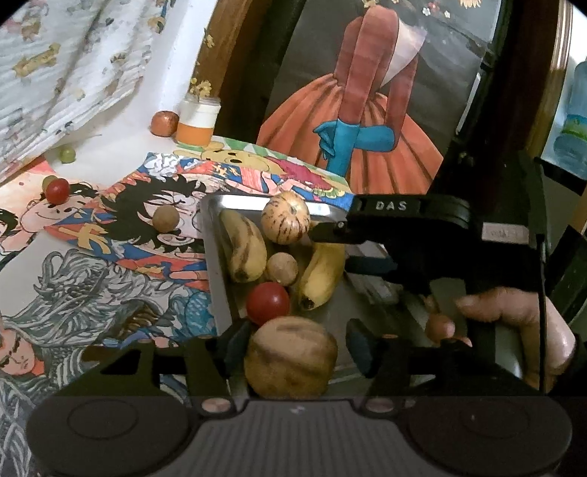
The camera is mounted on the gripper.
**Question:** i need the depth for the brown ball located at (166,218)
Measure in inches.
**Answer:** Somewhere near 9.5in.

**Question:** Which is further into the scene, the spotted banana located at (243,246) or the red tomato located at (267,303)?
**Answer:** It would be the spotted banana.

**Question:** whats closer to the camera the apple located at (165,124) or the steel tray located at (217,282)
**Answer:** The steel tray, it seems.

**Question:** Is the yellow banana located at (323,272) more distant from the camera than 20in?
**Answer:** No

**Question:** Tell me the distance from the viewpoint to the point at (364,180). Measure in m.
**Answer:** That's 0.876m.

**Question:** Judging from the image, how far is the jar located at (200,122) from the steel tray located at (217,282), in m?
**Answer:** Around 0.423m.

